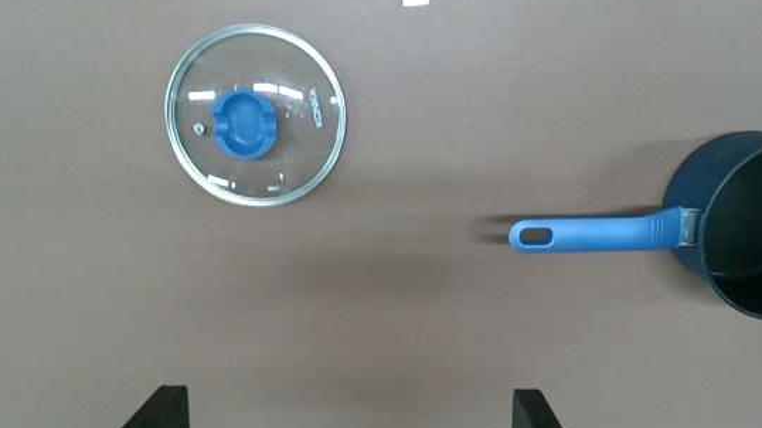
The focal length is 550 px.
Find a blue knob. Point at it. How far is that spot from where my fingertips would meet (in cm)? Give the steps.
Where the fingertips would meet: at (353, 399), depth ≈ 16.4 cm
Blue knob: at (244, 114), depth ≈ 47.8 cm
Ahead = object depth - fingertip depth = 47.8 - 16.4 = 31.4 cm
Right of the fingertips ≈ -11.5 cm
Down from the fingertips ≈ -13.0 cm
Total distance = sqrt(ahead^2 + right^2 + down^2) = sqrt(31.4^2 + (-11.5)^2 + (-13.0)^2) = 35.9 cm
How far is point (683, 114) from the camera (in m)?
0.535
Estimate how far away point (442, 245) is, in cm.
56.1
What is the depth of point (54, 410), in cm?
59.6
